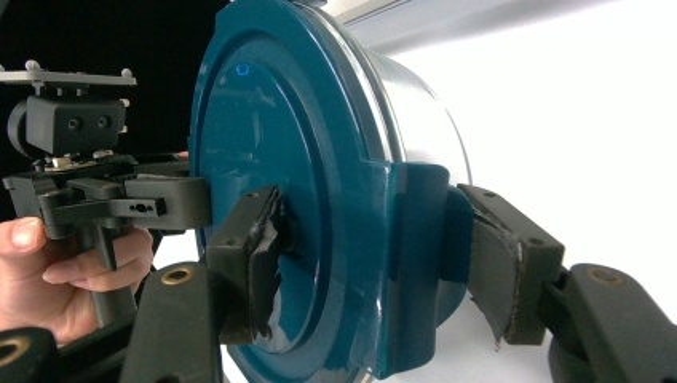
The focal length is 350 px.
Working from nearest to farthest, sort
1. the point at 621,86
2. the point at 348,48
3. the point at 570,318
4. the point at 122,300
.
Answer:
the point at 570,318
the point at 348,48
the point at 621,86
the point at 122,300

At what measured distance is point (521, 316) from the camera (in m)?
0.07

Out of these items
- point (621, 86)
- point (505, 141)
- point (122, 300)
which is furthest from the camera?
point (122, 300)

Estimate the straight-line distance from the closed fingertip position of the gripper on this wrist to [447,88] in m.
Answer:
0.11

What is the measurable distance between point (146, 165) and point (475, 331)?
210 mm

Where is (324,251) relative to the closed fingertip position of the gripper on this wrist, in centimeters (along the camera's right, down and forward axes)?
(-1.2, 0.8, -2.9)

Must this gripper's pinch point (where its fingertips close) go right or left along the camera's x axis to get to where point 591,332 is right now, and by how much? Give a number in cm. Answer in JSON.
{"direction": "right", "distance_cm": 3.0}

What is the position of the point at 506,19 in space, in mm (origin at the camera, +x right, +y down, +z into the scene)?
(86, -87, 176)

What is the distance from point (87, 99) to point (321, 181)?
203mm

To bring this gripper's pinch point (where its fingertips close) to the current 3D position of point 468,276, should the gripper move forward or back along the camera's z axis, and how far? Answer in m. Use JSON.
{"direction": "back", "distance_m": 0.030}

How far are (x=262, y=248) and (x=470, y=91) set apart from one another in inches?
5.88

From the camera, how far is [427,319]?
0.08m

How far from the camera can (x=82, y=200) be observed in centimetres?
16.2

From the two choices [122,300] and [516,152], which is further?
[122,300]

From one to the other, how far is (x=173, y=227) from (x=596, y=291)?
0.530 feet

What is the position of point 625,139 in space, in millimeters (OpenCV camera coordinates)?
(101, -18, 121)

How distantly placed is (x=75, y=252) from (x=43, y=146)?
6.5 cm

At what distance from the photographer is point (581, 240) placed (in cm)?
12.1

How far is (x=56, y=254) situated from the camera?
0.20m

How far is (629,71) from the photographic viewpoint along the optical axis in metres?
0.13

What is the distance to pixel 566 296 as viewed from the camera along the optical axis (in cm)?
6.2

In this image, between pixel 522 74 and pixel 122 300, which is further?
pixel 122 300

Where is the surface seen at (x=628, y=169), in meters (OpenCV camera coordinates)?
(0.099, -0.007, 0.117)

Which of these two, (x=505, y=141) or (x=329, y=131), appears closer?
(x=329, y=131)

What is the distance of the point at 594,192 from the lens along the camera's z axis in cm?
12.3

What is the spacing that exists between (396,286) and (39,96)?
0.23 meters

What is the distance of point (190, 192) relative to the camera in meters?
0.16
